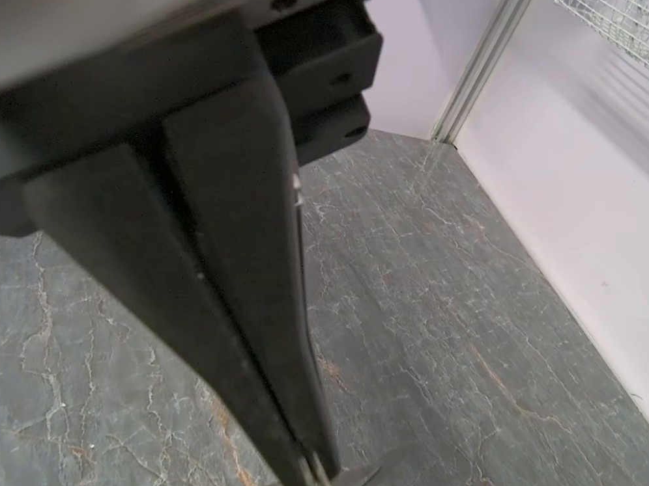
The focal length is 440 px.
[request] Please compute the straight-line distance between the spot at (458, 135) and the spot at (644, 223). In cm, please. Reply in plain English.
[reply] The Euclidean distance from the spot at (458, 135) to the spot at (644, 223) measures 37.2 centimetres.
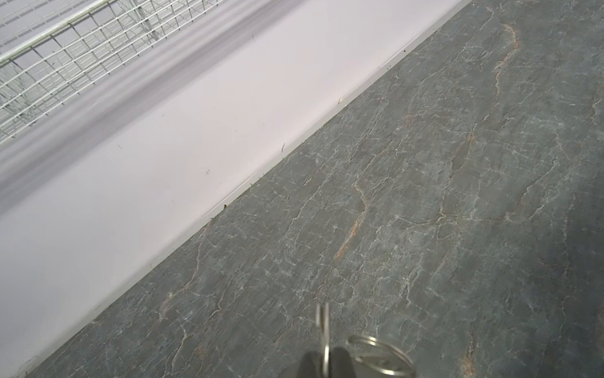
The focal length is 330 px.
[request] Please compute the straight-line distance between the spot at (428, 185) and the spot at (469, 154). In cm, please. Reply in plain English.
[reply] The Euclidean distance from the spot at (428, 185) to the spot at (469, 154) measures 6.9 centimetres.
